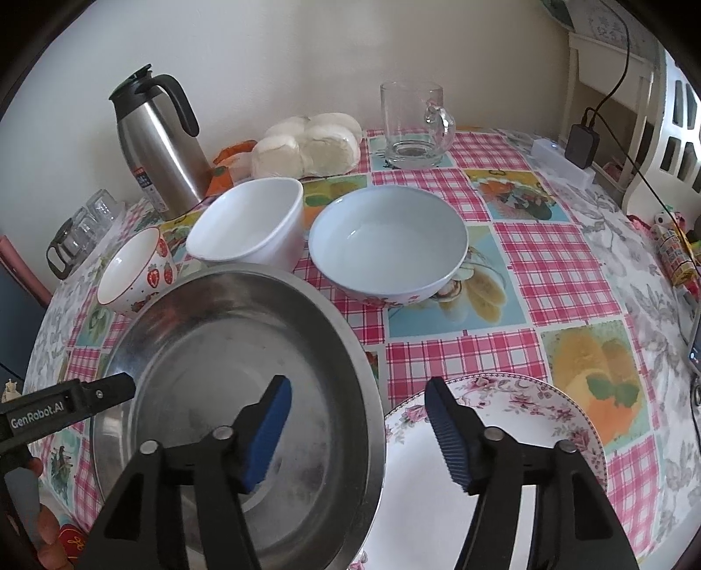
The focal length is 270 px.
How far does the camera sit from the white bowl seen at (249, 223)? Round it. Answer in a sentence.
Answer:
That's 0.27 meters.
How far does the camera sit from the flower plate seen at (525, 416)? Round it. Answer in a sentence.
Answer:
That's 0.14 meters.
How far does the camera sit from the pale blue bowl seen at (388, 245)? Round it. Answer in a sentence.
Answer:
That's 0.21 meters.
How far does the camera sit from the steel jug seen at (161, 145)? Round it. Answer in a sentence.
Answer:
That's 0.27 meters.
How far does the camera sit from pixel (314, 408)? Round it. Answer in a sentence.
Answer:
That's 0.15 meters.
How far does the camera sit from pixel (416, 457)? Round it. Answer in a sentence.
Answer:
That's 0.14 meters.
